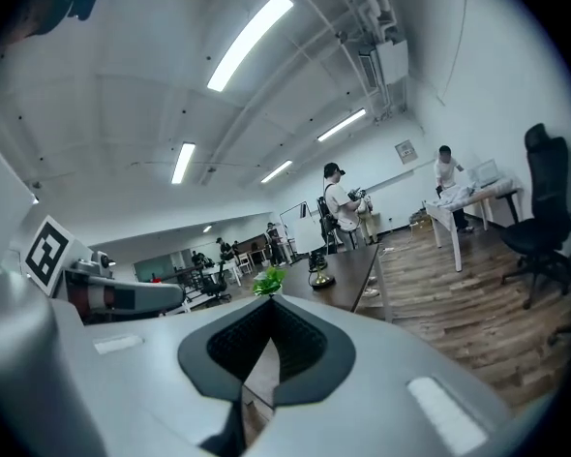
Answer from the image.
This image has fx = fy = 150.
the surface at (201, 172) camera distance (feet) = 11.3
the surface at (285, 111) camera distance (feet) = 8.4
the surface at (400, 221) camera distance (feet) = 11.3
the lamp @ (320, 279) camera distance (feet) = 2.5
the surface at (321, 155) camera distance (feet) = 13.9
the surface at (347, 154) camera distance (feet) = 12.5
camera depth of the surface at (238, 97) (feet) = 6.3
